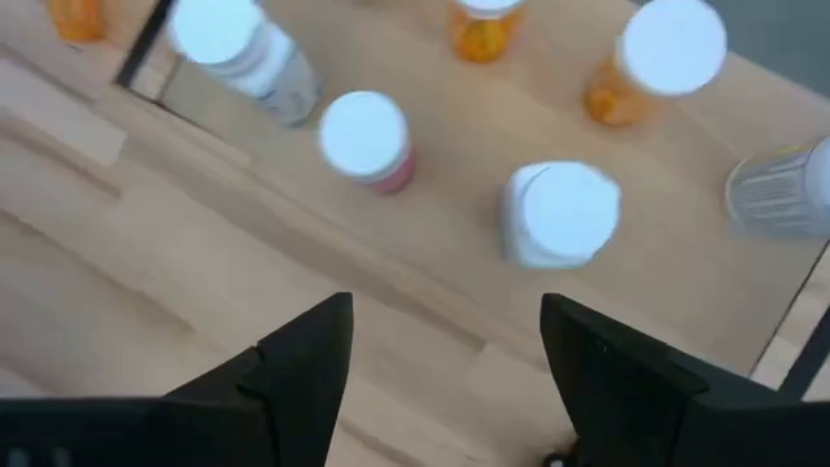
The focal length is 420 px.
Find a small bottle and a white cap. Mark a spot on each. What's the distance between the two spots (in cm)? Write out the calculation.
Small bottle: pixel (667, 59), depth ≈ 18.3 cm
White cap: pixel (365, 134), depth ≈ 18.4 cm
Gap across the image ≈ 13.7 cm
Depth gap = 18.4 - 18.3 = 0.1 cm
Straight-line distance = √(gap across the image² + depth gap²) = √(13.7² + 0.1²) = 13.7 cm
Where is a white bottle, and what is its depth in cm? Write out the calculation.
Pixel: (560, 208)
Edges: (561, 162), (561, 267)
Apparent size = 267 - 162 = 105 px
Actual size ≈ 4.5 cm
Depth = focal length × actual size / apparent size = 420 × 4.5 / 105 = 18.0 cm
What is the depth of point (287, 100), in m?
0.230
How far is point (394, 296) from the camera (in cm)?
41.1
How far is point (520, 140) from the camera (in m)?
0.264
